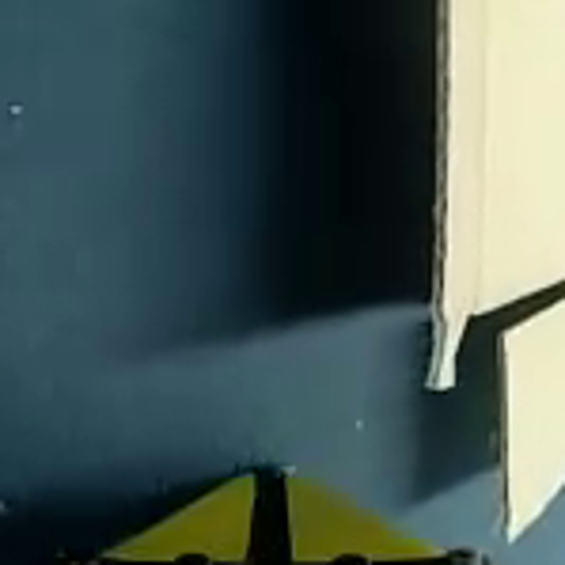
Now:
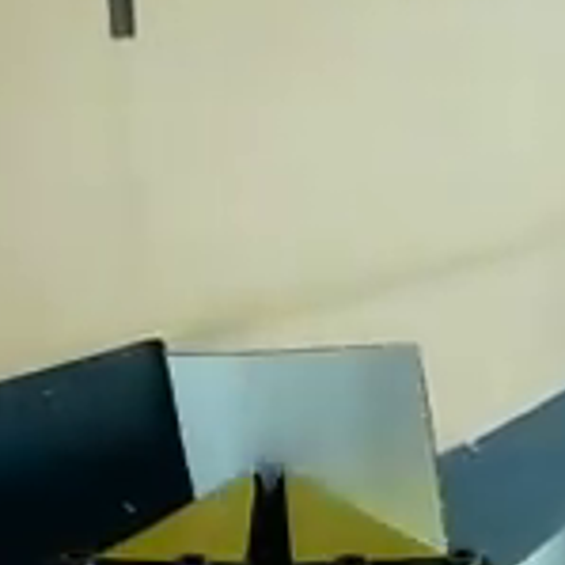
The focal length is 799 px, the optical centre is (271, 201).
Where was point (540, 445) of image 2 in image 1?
out of view
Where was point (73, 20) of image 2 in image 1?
[560, 18]
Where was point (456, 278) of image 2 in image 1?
out of view
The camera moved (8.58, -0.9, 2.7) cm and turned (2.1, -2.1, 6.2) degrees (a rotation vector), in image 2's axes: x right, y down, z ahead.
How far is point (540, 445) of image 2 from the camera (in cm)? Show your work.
Same point in image 1: out of view, so can't triangulate
Estimated depth ≈ 19.4 cm
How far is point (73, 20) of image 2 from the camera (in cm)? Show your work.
Same point in image 1: (560, 18)
Lens distortion: too large to triangulate
Estimated depth ≈ 11.4 cm
